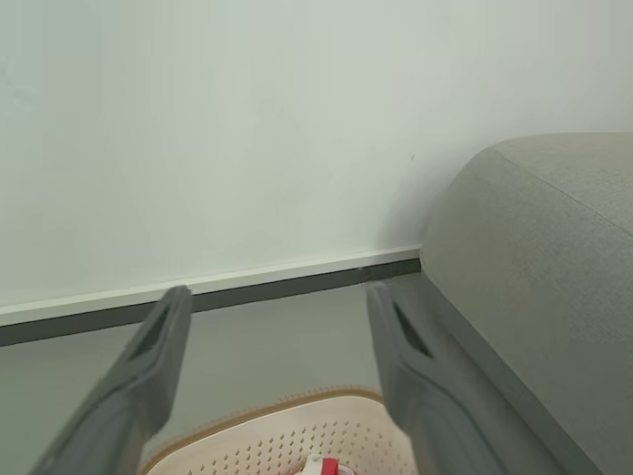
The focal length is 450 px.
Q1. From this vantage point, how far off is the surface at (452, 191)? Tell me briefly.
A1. Estimated at 67.2 centimetres.

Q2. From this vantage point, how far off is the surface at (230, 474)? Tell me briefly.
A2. Estimated at 42.7 centimetres.

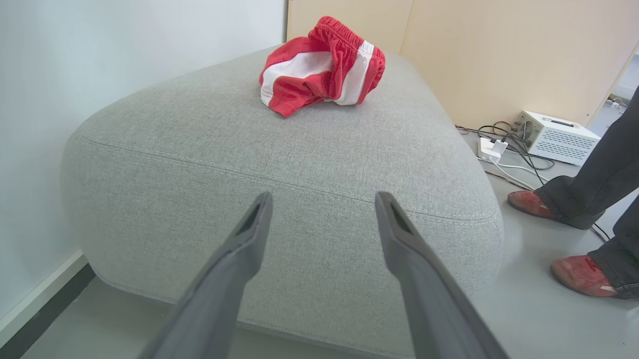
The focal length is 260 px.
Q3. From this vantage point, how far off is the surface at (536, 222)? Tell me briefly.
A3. Estimated at 81.7 centimetres.

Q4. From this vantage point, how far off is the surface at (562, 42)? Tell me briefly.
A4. Estimated at 125.3 centimetres.

